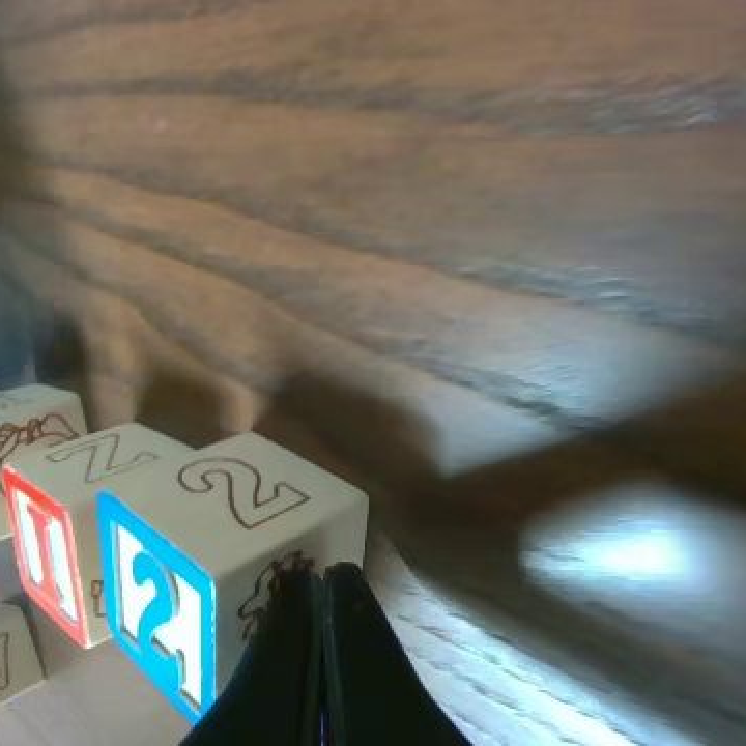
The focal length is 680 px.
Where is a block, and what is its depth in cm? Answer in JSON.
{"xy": [233, 514], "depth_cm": 9.5}
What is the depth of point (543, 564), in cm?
8.3
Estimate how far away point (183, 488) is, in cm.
10.1
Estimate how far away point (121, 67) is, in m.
0.124
